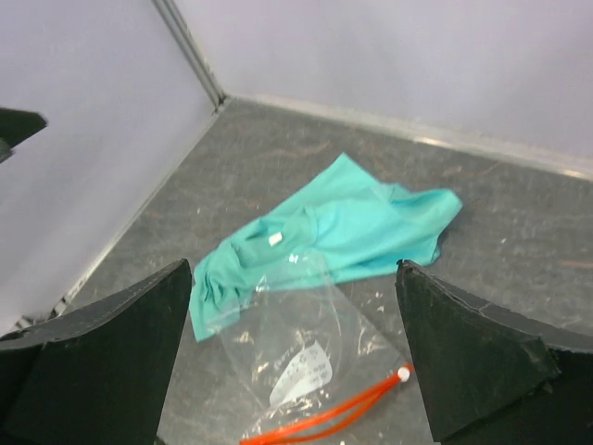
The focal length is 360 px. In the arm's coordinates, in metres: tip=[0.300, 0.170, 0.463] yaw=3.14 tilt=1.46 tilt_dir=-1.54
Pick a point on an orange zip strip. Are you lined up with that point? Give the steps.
Orange zip strip: pixel (369, 396)
Spot straight below the gripper: (384, 398)
Gap right in the image ≈ -0.019 m
Gap up in the image ≈ 0.001 m
Image right, in the arm's axes = (cos(yaw), sin(yaw)) = (cos(3.14), sin(3.14)) = (-1.000, 0.002)
Image up, in the arm's axes = (-sin(yaw), cos(yaw)) = (-0.002, -1.000)
Move = gap right × image right + gap up × image up = -0.019 × (-1.000, 0.002) + 0.001 × (-0.002, -1.000) = (0.019, -0.001) m
Goal = tip + move = (0.300, 0.170) + (0.019, -0.001) = (0.319, 0.169) m
Length of the move = √(0.019² + (-0.001)²) = 0.019 m
Lined up (within 0.02 m)? 0.019 < 0.02, so yes
